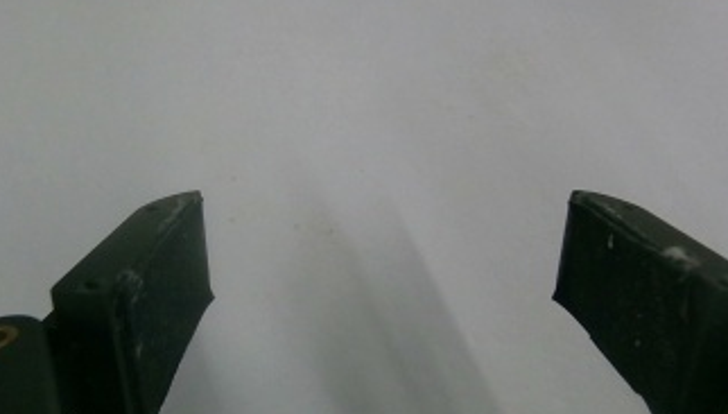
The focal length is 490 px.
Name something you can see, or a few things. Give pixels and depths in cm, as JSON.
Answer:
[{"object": "pale worktop", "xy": [365, 80], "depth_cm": 16.7}]

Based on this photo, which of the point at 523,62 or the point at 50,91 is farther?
the point at 523,62

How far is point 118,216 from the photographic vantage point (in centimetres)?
14.0

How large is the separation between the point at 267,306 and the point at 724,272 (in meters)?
0.104

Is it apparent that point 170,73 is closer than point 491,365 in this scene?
No

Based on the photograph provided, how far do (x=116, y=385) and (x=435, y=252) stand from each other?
98 millimetres

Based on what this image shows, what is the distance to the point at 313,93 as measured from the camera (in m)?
0.163

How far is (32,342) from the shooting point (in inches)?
2.46

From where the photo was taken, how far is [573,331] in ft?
0.471

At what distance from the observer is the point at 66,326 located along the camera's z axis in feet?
0.216

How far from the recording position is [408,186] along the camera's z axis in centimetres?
15.5

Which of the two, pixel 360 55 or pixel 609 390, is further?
pixel 360 55

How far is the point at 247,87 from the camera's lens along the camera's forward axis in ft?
0.529

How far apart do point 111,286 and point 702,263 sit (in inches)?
3.36

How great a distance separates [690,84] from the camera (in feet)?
0.604

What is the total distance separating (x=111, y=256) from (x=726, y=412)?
0.095m

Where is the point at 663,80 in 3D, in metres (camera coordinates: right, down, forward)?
(0.112, -0.047, 0.184)

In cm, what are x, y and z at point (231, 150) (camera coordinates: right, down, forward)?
(-4.1, -1.8, 15.2)
